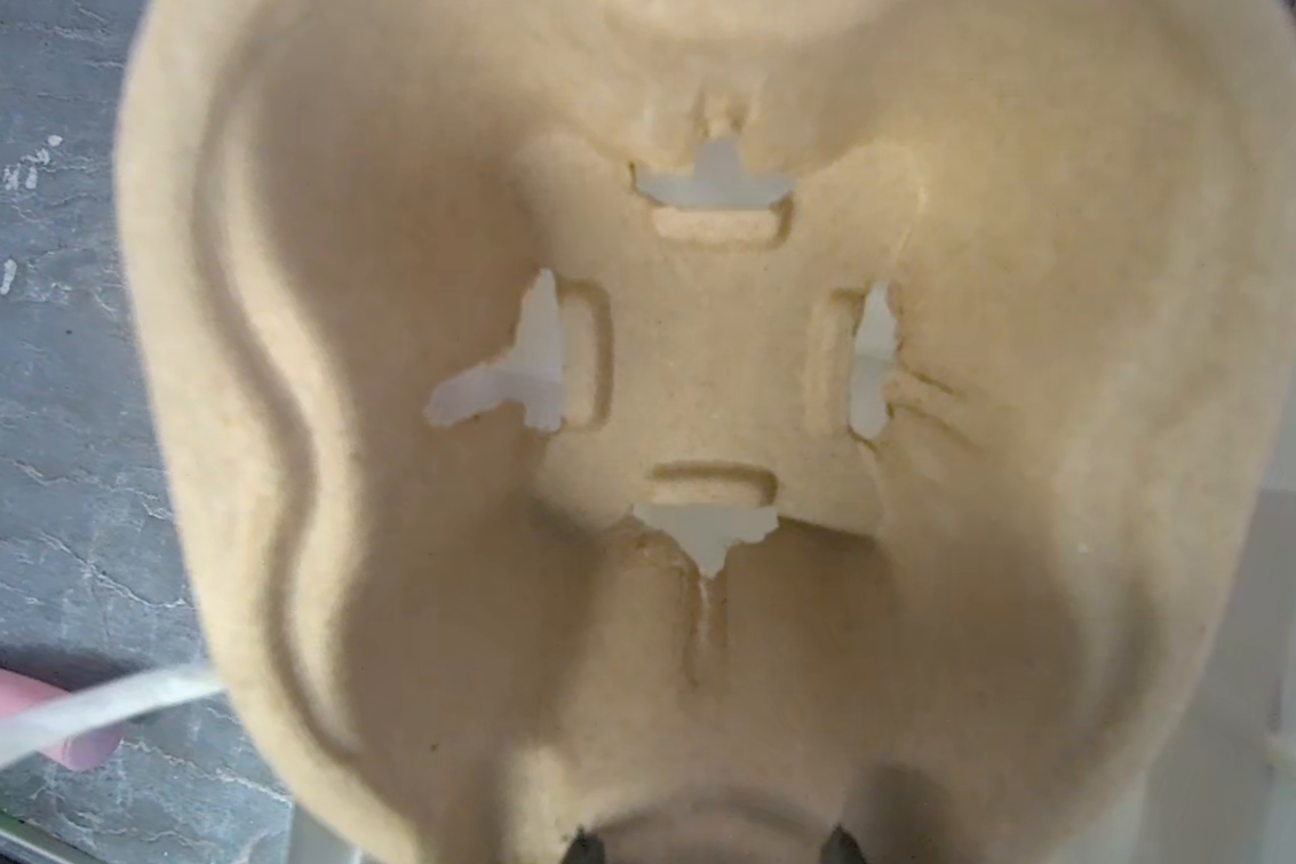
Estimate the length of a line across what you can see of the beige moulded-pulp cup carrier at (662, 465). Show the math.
True span ≈ 10.1 cm
Endpoints: (166, 465), (1263, 465)
Span in pixels = 1263 − 166 = 1097 px
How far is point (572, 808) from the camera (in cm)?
9.1
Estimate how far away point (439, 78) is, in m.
0.075
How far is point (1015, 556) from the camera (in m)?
0.090
